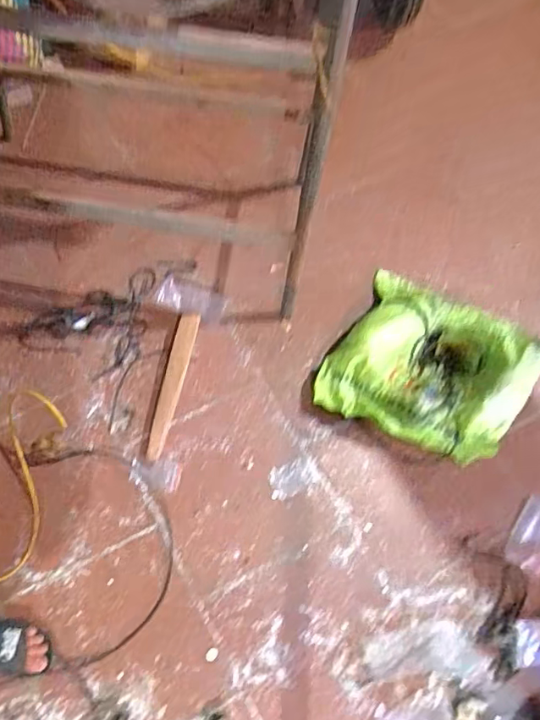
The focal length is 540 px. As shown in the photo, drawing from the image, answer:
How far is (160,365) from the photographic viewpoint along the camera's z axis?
1.364 m

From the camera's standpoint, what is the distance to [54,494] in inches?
45.92

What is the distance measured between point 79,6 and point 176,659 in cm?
126.2

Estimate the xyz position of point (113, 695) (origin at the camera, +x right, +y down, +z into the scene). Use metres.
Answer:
(-0.334, 0.719, 1.026)

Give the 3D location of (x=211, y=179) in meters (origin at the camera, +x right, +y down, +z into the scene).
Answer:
(-0.211, -0.544, 1.742)

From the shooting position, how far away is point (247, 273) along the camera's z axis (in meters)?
1.539

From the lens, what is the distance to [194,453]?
1286mm

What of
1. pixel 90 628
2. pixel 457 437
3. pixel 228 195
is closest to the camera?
pixel 90 628

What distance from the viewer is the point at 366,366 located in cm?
137.1

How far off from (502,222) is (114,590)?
4.955 ft

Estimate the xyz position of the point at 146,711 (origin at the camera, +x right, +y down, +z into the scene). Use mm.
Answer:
(-265, 747, 1031)

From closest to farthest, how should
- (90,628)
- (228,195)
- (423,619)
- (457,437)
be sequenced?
(90,628) < (423,619) < (457,437) < (228,195)

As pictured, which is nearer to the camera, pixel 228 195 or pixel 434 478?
pixel 434 478

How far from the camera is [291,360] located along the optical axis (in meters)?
1.448

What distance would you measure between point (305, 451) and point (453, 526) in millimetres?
381

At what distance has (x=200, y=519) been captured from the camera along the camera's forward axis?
1.213m

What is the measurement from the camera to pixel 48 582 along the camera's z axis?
1084mm

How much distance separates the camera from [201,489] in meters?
1.239

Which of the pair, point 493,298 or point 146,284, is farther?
point 493,298

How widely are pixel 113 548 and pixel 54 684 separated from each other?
0.311m

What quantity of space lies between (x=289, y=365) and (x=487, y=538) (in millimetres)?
614

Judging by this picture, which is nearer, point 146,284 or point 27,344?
point 27,344

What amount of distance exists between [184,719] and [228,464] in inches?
22.20
